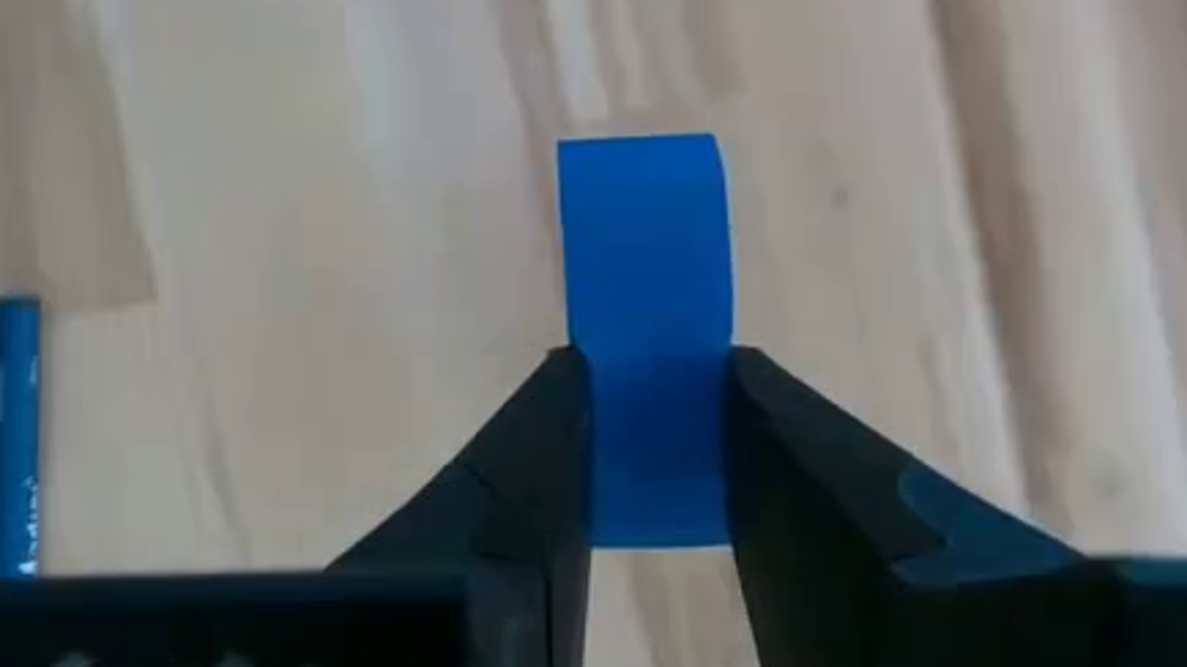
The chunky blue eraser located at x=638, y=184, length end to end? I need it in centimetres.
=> Around 4.6 cm.
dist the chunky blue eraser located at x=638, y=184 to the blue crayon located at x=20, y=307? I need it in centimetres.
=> Around 14.3 cm.
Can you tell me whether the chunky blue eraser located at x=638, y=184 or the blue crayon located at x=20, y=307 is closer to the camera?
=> The chunky blue eraser.
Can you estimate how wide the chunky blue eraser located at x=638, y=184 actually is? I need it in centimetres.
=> Around 1.7 cm.
